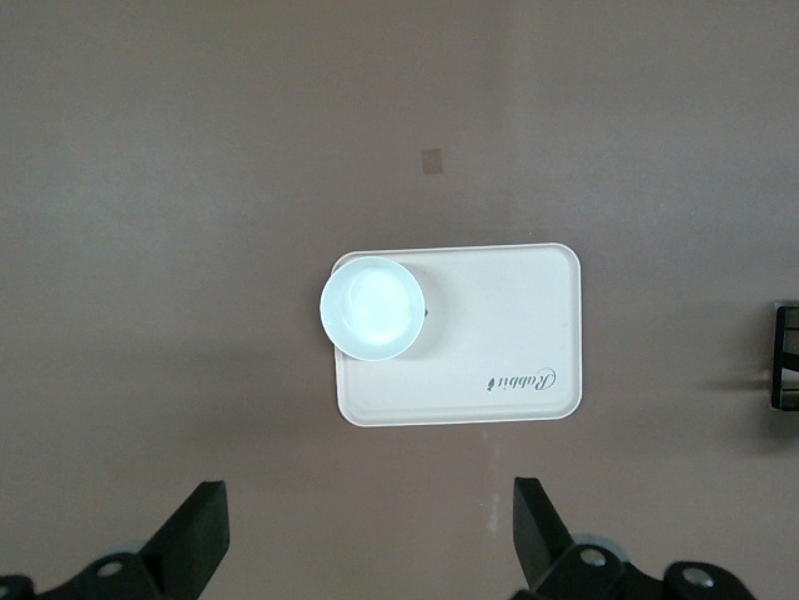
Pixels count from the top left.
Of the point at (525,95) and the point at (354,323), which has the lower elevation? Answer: the point at (525,95)
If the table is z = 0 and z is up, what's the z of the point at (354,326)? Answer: 2.1 cm
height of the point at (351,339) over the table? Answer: 3.2 cm
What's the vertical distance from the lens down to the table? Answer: 60.0 cm
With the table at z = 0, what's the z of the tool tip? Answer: 44.2 cm
